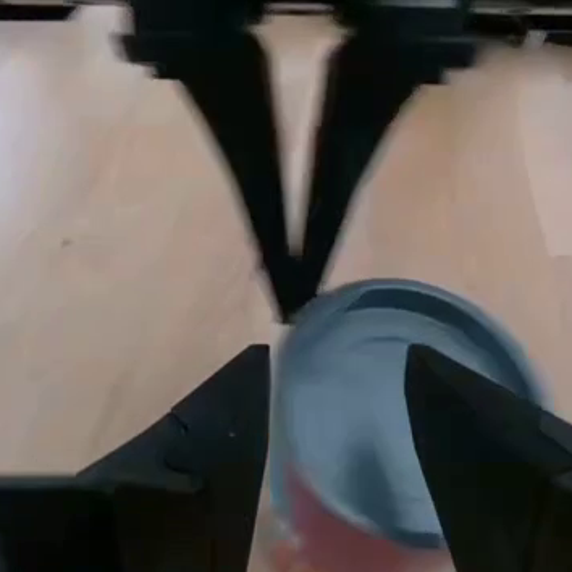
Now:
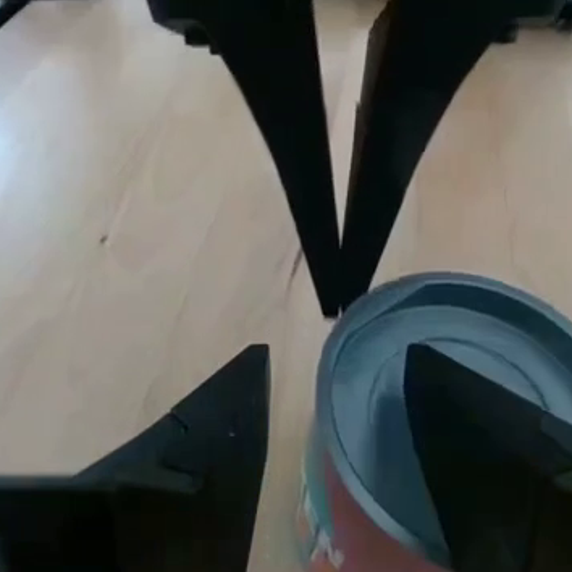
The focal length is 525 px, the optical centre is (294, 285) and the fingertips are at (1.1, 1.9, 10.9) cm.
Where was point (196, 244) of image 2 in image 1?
[156, 251]
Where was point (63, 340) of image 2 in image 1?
[26, 343]
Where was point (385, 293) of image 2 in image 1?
[333, 298]
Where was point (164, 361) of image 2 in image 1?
[124, 365]
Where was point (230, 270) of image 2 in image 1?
[188, 278]
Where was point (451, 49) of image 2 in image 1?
[388, 85]
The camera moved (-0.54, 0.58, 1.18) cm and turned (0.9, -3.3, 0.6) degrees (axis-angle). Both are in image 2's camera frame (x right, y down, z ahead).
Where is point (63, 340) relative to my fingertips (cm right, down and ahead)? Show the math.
Match in image 1: (26, 343)
Lens distortion: small
Without the rotation = (26, 343) rotated by (-0.9, 3.3, -0.6) degrees = (63, 352)
Parallax in y = 352 - 340 = 12 px
Pixels from centre = 352 - 285 = 67 px
Depth = (focal length × move down - pixels from centre × move ahead) / parallax = (525 × 0.58 - 67 × 1.18) / 12 = (304.5 - 79.06) / 12 = 225.44 / 12 = 18.8 cm
Right of the camera = (x - centre x) × depth / focal length = (63 - 294) × 18.8 / 525 = -8.3 cm
Down from the camera = (y - centre y) × depth / focal length = (340 - 285) × 18.8 / 525 = 2.0 cm
Offset = (right, down, depth) - fingertips = (-8.3, 2.0, 18.8) - (1.1, 1.9, 10.9) = (-9.4, 0.1, 7.9) cm
Between the fingers? no
